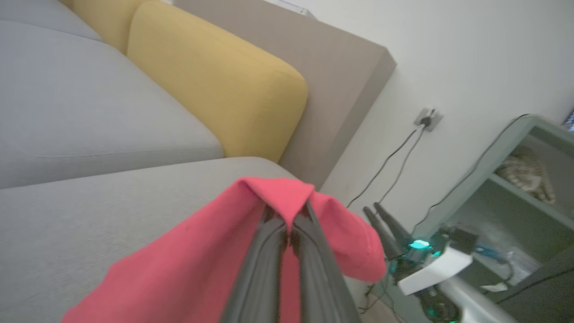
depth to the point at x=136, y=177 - 44.1 centimetres
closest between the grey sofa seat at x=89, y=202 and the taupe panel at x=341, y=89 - the grey sofa seat
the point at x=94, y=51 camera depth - 96.4 centimetres
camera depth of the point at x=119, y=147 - 54.4 centimetres
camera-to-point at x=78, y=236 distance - 29.0 centimetres
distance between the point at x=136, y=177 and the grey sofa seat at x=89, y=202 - 10.6 centimetres
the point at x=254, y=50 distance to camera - 85.7 centimetres
